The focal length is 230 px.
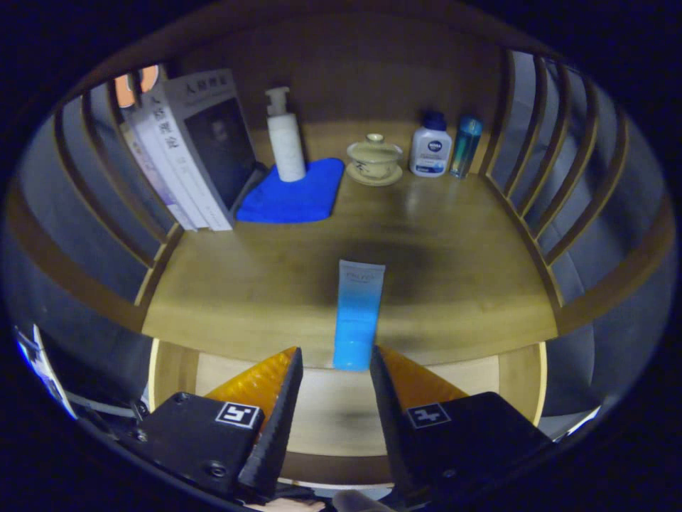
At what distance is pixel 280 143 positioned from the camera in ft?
0.952

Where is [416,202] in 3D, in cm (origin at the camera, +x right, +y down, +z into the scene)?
(11.2, -9.2, 31.9)

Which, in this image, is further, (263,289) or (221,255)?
(221,255)

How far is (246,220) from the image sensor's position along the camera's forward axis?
305 mm

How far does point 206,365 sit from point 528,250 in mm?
545

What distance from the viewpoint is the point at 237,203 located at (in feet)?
1.016

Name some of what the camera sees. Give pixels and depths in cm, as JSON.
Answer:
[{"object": "white pump bottle", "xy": [285, 139], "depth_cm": 28.4}, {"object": "counter stand leaning books", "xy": [193, 153], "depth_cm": 18.9}, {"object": "pulled-out drawer", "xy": [335, 420], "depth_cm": 22.7}, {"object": "lidded tea bowl", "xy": [374, 160], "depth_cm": 29.1}, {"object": "blue-and-white tube", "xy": [358, 313], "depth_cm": 21.3}, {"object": "blue cloth", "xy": [296, 196], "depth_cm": 31.3}]

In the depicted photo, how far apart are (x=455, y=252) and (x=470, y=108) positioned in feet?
0.914

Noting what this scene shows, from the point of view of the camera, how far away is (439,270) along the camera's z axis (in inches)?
9.50

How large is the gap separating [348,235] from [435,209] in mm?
140

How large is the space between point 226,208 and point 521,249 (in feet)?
1.381

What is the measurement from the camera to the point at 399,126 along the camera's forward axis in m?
0.301

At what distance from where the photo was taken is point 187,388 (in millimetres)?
238

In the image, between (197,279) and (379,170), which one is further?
(379,170)

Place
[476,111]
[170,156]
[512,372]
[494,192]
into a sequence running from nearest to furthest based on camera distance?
[170,156] → [512,372] → [476,111] → [494,192]

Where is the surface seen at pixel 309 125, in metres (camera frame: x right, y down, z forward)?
(-0.050, -0.238, 0.304)

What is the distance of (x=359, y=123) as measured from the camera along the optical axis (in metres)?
0.301

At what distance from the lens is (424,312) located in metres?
0.211
